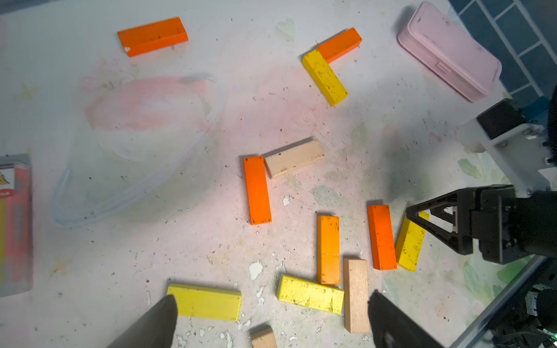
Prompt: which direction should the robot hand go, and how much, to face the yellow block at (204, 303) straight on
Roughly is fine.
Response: About 83 millimeters left and 139 millimeters down.

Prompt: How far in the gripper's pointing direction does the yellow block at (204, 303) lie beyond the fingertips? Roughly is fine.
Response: Estimated 88 millimeters.

